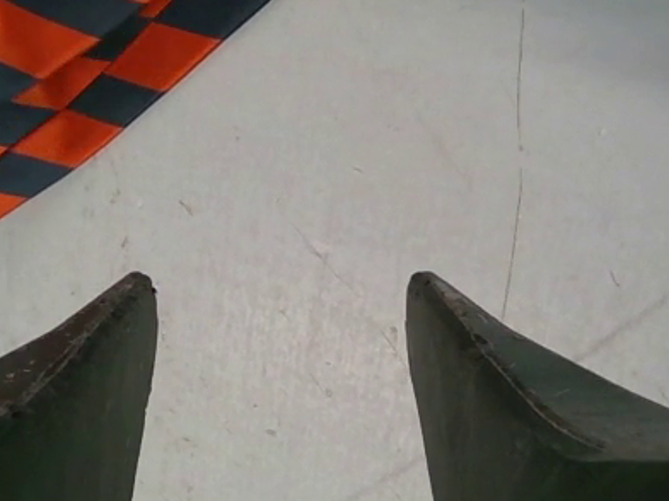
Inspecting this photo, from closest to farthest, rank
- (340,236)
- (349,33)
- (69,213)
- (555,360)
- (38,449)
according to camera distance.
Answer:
(38,449) < (555,360) < (349,33) < (340,236) < (69,213)

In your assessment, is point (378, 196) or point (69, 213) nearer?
point (378, 196)

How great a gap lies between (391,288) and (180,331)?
3.73 inches

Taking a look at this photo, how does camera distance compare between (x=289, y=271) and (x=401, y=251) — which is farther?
(x=289, y=271)

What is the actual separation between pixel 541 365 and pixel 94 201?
0.23 meters

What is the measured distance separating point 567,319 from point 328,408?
0.09 metres

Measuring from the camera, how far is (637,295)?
205 millimetres

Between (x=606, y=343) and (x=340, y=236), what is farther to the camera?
(x=340, y=236)

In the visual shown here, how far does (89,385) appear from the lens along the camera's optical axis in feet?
0.33

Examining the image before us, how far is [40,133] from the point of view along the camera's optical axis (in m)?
0.29

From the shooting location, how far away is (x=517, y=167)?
0.690 feet

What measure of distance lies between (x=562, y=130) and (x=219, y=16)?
11.6cm

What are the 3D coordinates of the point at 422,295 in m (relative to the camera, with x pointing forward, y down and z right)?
(0.134, 0.008, 0.015)

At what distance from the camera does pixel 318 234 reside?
0.809 ft

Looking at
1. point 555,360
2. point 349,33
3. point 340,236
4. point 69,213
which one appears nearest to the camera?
point 555,360

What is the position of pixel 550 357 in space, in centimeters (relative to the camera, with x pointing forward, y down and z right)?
(10.2, 1.4, 2.9)

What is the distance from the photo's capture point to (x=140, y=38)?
0.839ft

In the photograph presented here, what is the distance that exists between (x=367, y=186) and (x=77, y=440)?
6.03 inches

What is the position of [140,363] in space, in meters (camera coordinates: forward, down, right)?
(0.134, 0.021, -0.036)

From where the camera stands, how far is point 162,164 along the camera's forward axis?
0.27 meters

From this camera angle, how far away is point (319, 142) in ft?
0.78

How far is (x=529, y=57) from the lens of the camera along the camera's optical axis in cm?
20.1

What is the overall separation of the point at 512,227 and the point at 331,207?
59mm
